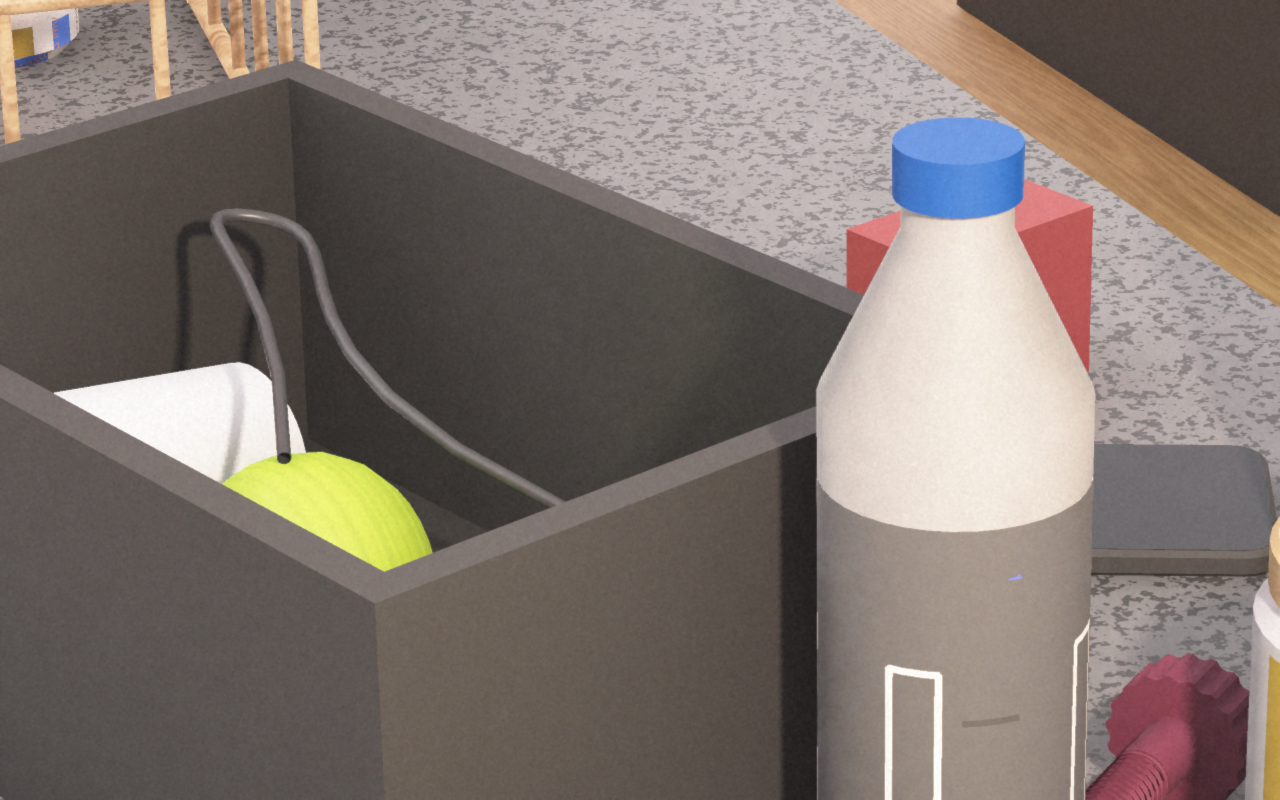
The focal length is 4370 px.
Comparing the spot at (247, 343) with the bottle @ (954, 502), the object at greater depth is the spot at (247, 343).
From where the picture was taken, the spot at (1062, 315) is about 136 cm away.
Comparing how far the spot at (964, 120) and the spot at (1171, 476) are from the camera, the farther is the spot at (1171, 476).
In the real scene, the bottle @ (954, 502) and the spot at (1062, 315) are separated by 38 cm, point to point.
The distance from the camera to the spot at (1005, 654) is 101 cm.
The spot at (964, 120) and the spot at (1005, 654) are 12 cm apart.
